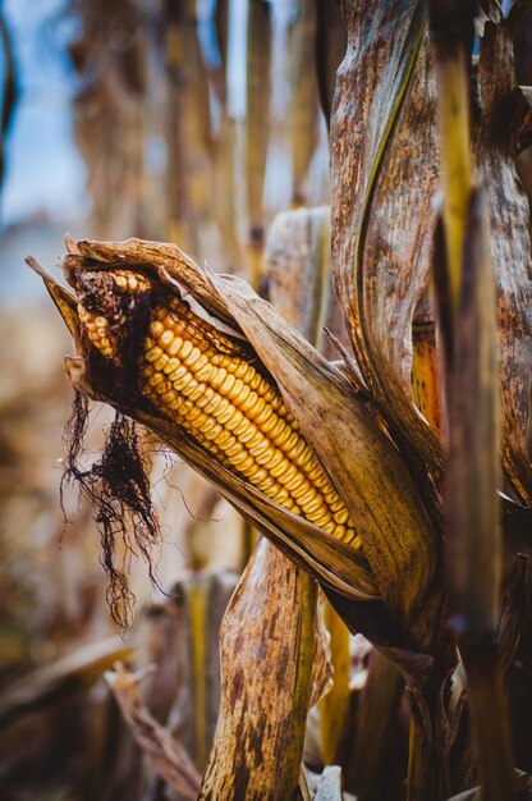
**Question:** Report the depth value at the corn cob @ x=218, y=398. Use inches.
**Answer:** The depth is 10.0 in.

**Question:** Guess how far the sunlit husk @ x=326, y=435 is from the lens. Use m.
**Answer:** Looks like 0.262 m.

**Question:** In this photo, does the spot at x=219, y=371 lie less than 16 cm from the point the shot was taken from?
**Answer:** no

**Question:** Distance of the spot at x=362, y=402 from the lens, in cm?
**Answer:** That's 28.0 cm.

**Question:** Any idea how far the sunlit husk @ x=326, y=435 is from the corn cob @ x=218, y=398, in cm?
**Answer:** Roughly 4.6 cm in a straight line.

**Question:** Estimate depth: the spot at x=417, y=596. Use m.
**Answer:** 0.275 m, roughly.

